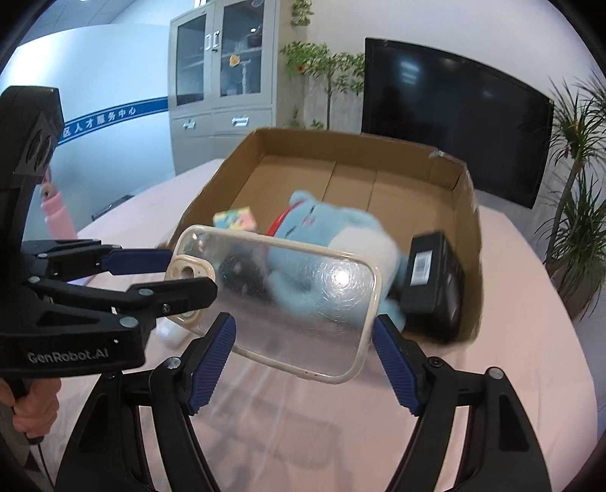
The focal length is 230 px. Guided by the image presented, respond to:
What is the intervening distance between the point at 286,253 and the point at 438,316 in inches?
6.65

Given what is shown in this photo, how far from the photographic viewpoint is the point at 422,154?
1.226 feet

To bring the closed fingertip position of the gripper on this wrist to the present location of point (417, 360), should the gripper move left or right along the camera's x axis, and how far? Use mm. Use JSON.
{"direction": "right", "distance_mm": 43}

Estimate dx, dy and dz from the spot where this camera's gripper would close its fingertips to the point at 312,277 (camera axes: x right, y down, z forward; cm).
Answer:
(0.5, -2.1, 0.4)

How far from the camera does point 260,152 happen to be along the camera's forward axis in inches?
19.30

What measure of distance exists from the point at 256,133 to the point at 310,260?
41.9 centimetres

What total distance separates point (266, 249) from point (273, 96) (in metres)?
1.125

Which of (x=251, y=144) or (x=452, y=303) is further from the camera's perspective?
(x=251, y=144)

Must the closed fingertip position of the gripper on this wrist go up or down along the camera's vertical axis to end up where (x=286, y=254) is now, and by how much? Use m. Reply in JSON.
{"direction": "up", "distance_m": 0.034}

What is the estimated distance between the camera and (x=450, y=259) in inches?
9.31

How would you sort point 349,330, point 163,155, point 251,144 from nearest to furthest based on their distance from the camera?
point 349,330 → point 251,144 → point 163,155

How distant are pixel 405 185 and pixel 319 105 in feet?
3.706

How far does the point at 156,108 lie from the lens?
1.116 meters

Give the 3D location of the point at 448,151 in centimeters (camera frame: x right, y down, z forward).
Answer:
(73.5, -49.2, 91.5)

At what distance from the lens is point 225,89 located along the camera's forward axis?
1013mm

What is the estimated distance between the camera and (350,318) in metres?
0.117

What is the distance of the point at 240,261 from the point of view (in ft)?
0.485

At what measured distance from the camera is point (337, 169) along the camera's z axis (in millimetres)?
455

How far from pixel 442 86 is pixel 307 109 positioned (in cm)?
83.3

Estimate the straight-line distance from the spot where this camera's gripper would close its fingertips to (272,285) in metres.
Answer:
0.025

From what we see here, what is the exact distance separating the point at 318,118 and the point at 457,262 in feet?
4.367

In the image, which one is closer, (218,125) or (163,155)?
(218,125)

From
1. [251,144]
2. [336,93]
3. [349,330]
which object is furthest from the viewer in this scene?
[336,93]

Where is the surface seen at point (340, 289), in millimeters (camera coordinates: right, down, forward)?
(22, 22, 127)

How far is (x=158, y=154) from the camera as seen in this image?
130.4cm

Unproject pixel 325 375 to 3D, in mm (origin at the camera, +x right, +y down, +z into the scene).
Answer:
(12, 63, 105)

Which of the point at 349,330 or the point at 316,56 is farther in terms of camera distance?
the point at 316,56
